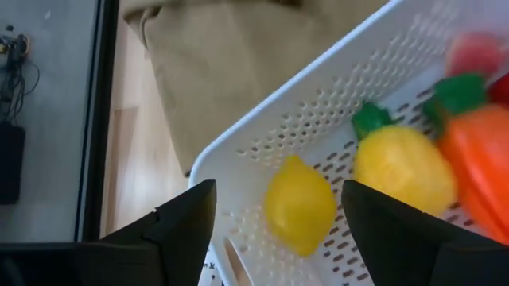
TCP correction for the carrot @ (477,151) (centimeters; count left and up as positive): -10, 1
